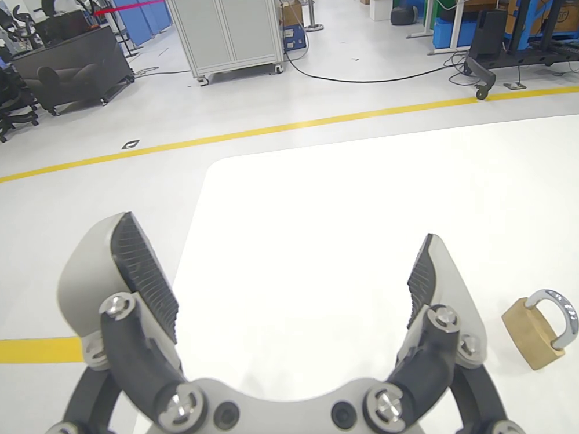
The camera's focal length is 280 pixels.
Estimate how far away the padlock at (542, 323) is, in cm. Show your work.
Real size ~ 4.7 cm
Endpoints: (527, 297), (562, 356)
Size in pixels = sqrt((562 - 527)**2 + (356 - 297)**2) = 69 px
Distance = focal length * real size / size in pixels = 280 * 4.7 / 69 = 19.1 cm
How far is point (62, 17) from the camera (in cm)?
267.2
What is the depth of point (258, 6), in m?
2.377
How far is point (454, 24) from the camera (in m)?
2.330
